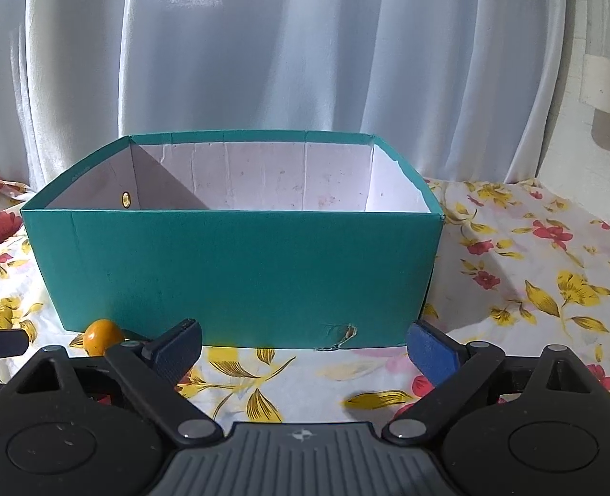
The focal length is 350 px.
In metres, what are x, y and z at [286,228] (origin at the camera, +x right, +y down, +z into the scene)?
(-0.010, -0.011, 0.198)

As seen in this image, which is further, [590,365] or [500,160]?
[500,160]

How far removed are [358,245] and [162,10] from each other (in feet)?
1.282

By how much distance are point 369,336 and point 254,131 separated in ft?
0.804

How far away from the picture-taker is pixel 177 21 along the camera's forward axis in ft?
1.206

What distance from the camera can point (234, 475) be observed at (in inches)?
1.80

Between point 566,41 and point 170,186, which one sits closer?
point 170,186

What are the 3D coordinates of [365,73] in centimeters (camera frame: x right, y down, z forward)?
(8.6, -24.5, 45.7)

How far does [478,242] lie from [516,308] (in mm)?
119

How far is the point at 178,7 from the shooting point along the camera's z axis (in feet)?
1.169

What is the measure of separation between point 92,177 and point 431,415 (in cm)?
34.8

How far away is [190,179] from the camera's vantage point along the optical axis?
0.391m

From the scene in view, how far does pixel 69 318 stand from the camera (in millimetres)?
234

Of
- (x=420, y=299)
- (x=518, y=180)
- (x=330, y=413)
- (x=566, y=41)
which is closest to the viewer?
(x=330, y=413)

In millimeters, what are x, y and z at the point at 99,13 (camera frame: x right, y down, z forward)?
(-271, -307, 338)

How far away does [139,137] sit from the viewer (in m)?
0.358

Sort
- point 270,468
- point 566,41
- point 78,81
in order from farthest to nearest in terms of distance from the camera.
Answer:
point 566,41
point 78,81
point 270,468

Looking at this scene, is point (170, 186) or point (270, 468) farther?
point (170, 186)

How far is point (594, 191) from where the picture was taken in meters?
0.455

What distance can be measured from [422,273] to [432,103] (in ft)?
1.239

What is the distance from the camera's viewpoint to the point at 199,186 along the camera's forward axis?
395 mm

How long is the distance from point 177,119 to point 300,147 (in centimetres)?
19.2

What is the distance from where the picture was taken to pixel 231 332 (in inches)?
9.38
